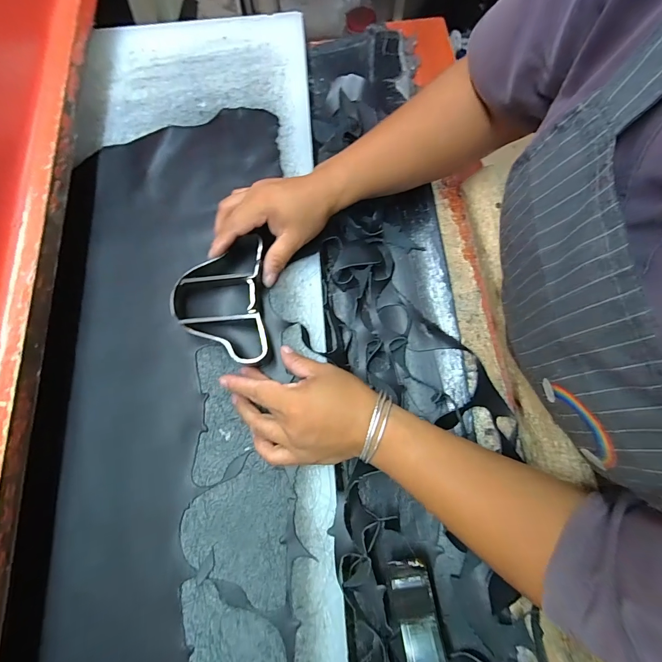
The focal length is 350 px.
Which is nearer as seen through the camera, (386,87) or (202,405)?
(202,405)

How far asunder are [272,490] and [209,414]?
0.097m

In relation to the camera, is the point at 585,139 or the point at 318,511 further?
the point at 318,511

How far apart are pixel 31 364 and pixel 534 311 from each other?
0.410m

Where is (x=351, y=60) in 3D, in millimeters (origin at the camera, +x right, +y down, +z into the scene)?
(31, -400, 517)

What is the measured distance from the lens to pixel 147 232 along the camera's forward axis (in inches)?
16.18

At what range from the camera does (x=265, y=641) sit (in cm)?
29.5

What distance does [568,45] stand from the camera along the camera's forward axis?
9.00 inches

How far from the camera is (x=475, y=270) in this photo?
0.407 m

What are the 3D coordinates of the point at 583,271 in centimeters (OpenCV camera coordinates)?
(13.9, -3.3, 19.2)

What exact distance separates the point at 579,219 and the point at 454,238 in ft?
0.756

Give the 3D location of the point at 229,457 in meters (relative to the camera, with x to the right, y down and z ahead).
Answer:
(-0.098, 0.122, 0.336)

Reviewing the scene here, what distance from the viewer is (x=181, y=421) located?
34.8 centimetres

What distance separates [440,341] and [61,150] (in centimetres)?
45.3

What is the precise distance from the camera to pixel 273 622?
11.80 inches

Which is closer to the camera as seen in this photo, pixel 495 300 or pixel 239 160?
pixel 495 300

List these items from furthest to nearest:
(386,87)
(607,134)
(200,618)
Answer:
1. (386,87)
2. (200,618)
3. (607,134)

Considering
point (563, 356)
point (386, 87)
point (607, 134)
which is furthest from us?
point (386, 87)

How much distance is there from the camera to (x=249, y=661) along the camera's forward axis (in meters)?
0.292

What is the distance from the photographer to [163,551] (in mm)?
313

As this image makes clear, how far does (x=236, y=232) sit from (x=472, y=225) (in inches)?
10.64

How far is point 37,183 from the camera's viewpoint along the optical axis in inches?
13.73

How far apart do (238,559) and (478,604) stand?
22.0 centimetres
